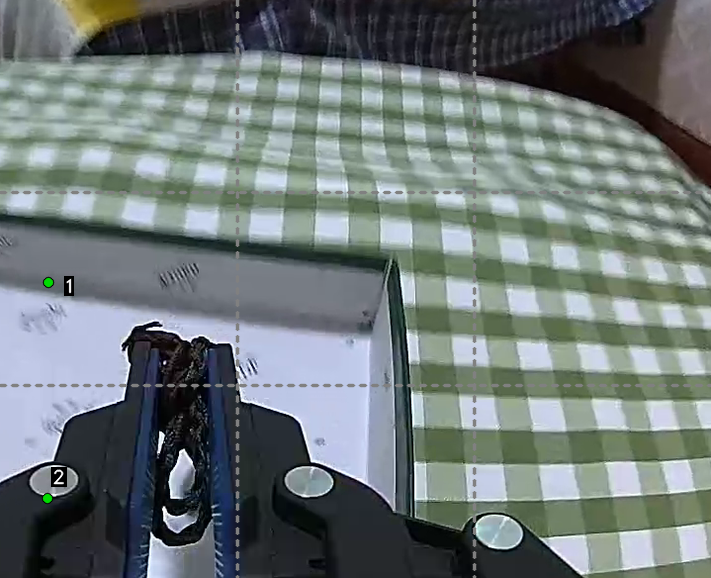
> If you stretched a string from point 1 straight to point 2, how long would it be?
about 17.2 cm
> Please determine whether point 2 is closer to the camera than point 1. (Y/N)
Y
